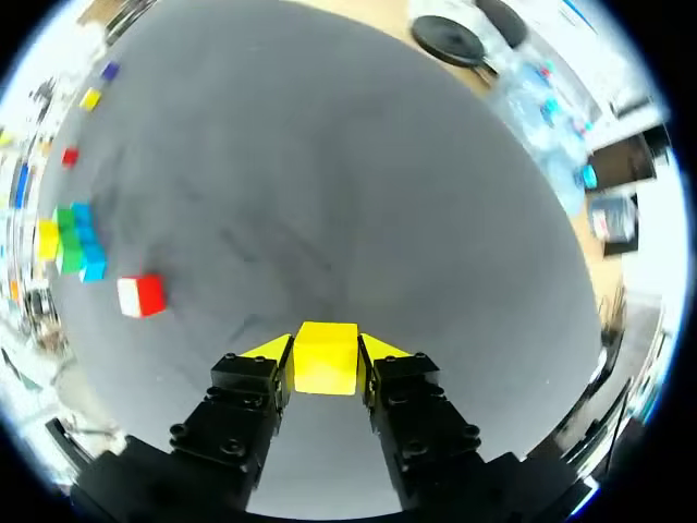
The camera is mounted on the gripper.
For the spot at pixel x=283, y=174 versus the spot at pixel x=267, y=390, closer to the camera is the spot at pixel x=267, y=390.
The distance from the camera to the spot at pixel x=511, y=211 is 13.0 cm.
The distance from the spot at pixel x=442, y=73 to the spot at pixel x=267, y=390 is 22.8 cm.
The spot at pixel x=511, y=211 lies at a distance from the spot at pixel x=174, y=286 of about 26.5 cm.
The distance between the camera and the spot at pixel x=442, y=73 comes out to 12.8 cm.
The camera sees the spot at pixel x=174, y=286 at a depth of 15.2 cm.
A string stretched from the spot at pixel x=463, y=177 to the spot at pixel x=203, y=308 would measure 20.9 cm.
